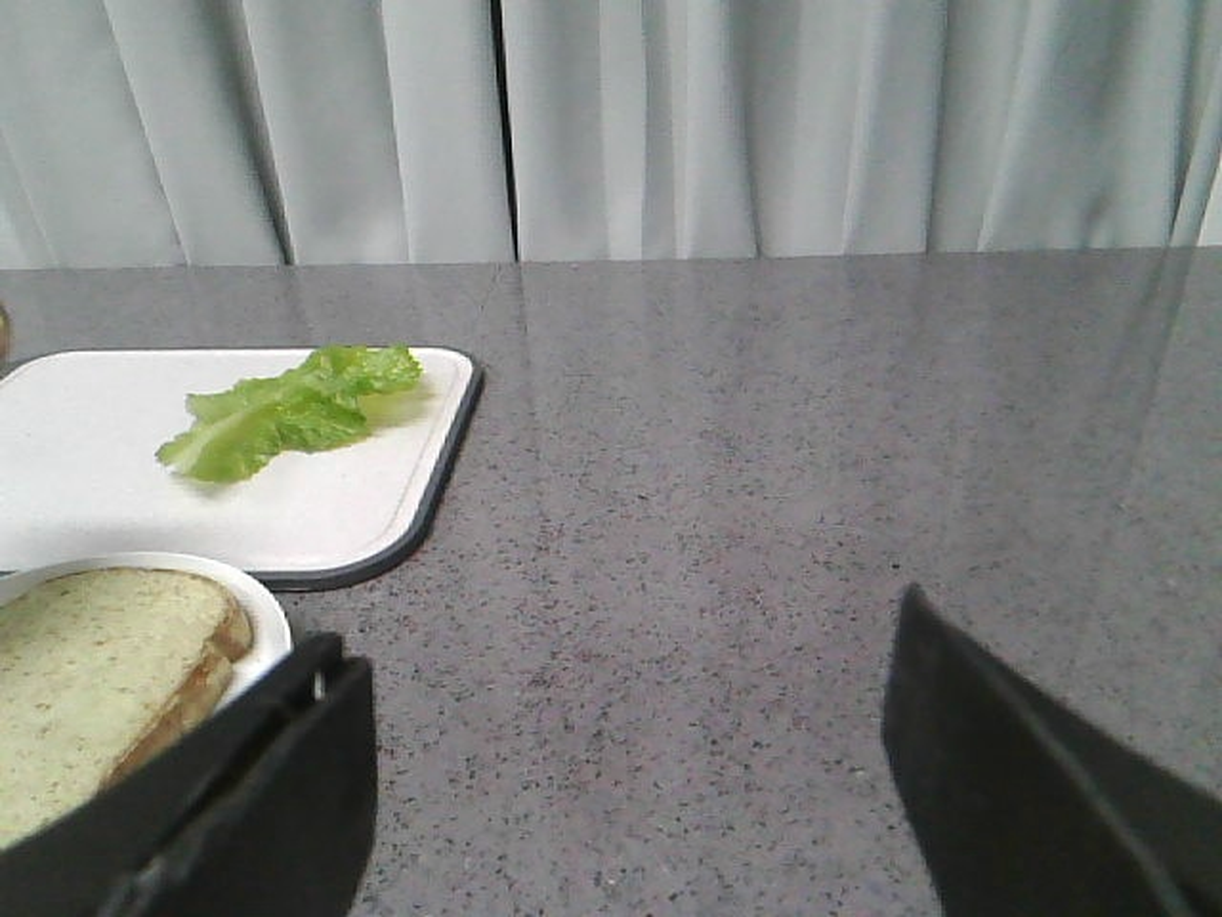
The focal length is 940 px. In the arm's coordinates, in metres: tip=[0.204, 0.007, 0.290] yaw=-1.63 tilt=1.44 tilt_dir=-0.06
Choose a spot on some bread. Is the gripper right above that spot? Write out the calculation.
Bread: pixel (117, 654)
Going straight down, the gripper lands: below the picture
Error right in the picture: about -0.199 m
Error up in the picture: about 0.189 m
Picture right, in the arm's axes = (cos(yaw), sin(yaw)) = (cos(-1.63), sin(-1.63)) = (-0.059, -0.998)
Picture up, in the arm's axes = (-sin(yaw), cos(yaw)) = (0.998, -0.059)
Move = error right * picture right + error up * picture up = -0.199 * (-0.059, -0.998) + 0.189 * (0.998, -0.059) = (0.200, 0.187) m
New position = tip + move = (0.204, 0.007) + (0.200, 0.187) = (0.404, 0.194) m
Distance to move = sqrt(0.200^2 + 0.187^2) = 0.274 m
Lined up (within 0.02 m)? 0.274 >= 0.02, so no
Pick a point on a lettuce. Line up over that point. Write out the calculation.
Lettuce: pixel (302, 409)
Going straight down, the gripper lands: below the picture
Error right in the picture: about -0.184 m
Error up in the picture: about 0.386 m
Picture right, in the arm's axes = (cos(yaw), sin(yaw)) = (cos(-1.63), sin(-1.63)) = (-0.059, -0.998)
Picture up, in the arm's axes = (-sin(yaw), cos(yaw)) = (0.998, -0.059)
Move = error right * picture right + error up * picture up = -0.184 * (-0.059, -0.998) + 0.386 * (0.998, -0.059) = (0.396, 0.161) m
New position = tip + move = (0.204, 0.007) + (0.396, 0.161) = (0.600, 0.168) m
Distance to move = sqrt(0.396^2 + 0.161^2) = 0.427 m
Lined up to begin with (within 0.02 m)? 0.427 >= 0.02, so no
